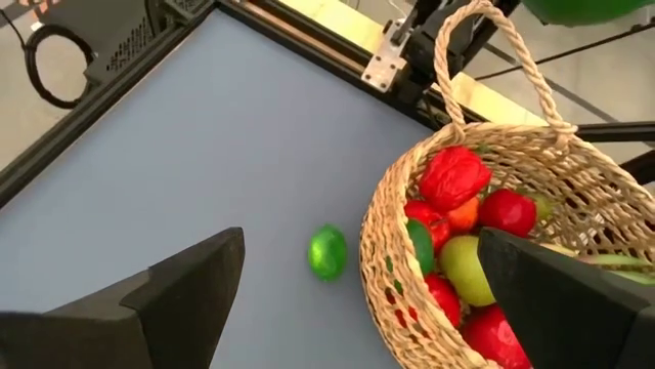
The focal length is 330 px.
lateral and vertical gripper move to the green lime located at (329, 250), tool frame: 0.5 inches to the left, 6.1 inches down
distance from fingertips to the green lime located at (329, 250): 12.0 inches
